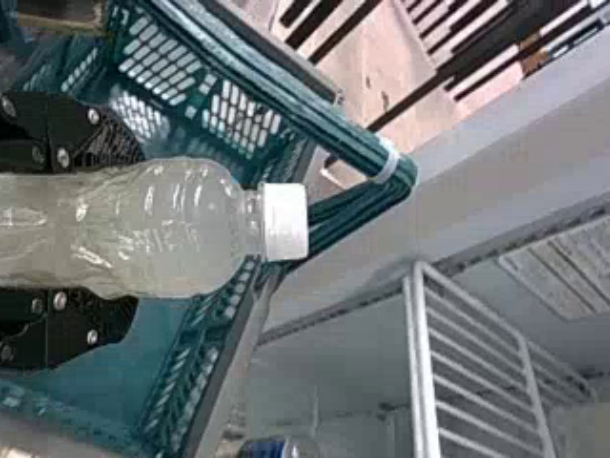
point (479, 310) or point (437, 98) in front = Point (479, 310)
point (521, 348) distance to camera = 16 inches
extra depth of point (380, 369) over point (506, 100) = 11 inches
sensor-to-point (321, 111) distance = 6 inches
point (252, 363) camera distance = 22 inches
direct distance point (321, 111)–point (252, 363) = 18 inches
